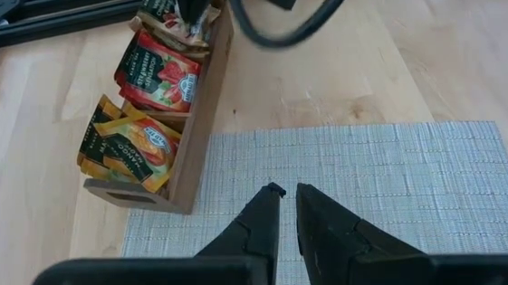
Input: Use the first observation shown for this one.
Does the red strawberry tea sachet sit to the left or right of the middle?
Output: Left.
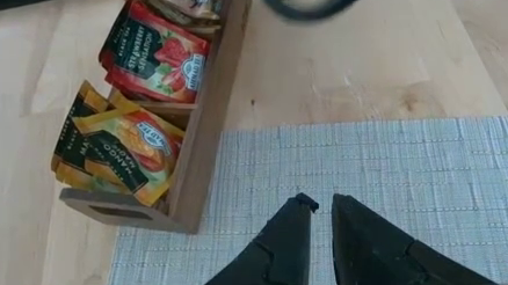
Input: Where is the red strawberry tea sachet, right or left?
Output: Left.
